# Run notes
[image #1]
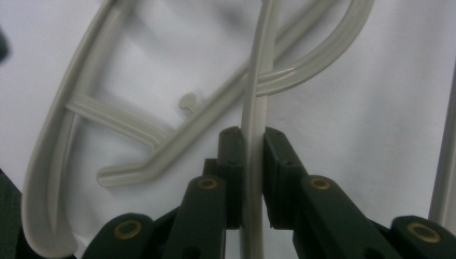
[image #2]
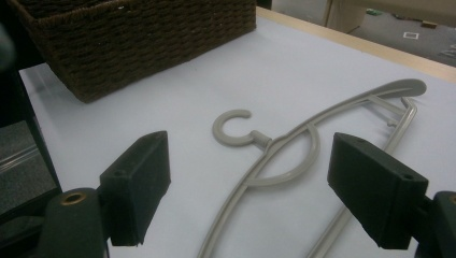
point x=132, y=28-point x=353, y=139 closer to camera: Point x=353, y=139.
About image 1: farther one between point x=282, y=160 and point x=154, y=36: Point x=154, y=36.
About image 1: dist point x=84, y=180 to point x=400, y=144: 178 mm.
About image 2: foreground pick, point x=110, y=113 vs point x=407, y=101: Point x=407, y=101.
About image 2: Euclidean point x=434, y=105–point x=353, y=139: 316 mm.
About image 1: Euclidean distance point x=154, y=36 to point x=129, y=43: 15 mm.
